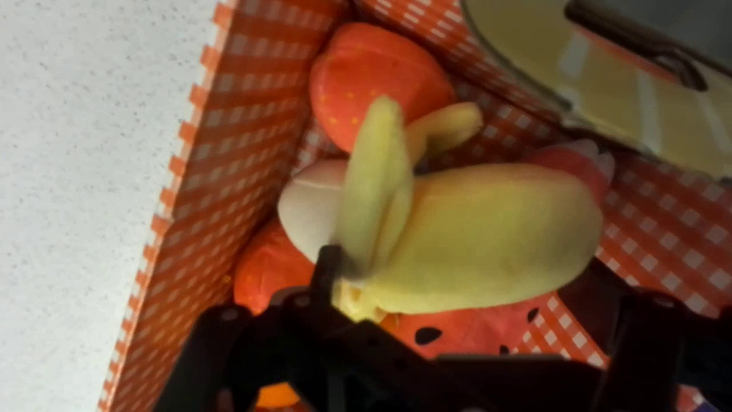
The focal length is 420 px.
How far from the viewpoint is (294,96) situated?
16.5 cm

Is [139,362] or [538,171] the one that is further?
[139,362]

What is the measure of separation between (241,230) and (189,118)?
85mm

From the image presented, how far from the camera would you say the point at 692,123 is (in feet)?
0.26

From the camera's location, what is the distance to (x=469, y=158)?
19.9cm

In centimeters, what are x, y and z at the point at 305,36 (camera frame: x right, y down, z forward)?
(-2.1, -5.8, 14.3)

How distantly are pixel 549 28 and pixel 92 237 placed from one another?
0.867 feet

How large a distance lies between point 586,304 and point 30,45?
270 mm

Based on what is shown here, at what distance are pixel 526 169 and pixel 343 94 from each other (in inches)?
2.65

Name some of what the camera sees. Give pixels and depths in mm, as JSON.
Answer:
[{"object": "stuffed banana", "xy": [485, 240], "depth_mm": 130}, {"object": "basket", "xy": [189, 228], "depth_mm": 140}]

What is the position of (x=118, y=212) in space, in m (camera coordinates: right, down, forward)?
(-0.143, 0.003, 0.240)

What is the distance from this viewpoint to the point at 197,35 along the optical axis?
199 millimetres

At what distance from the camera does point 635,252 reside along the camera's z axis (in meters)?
0.17

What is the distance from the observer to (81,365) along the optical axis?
29.0 cm

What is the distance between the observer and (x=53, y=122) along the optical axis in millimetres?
222

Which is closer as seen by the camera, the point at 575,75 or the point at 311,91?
the point at 575,75

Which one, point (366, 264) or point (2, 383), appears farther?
point (2, 383)

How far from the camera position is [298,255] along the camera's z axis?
0.619 ft
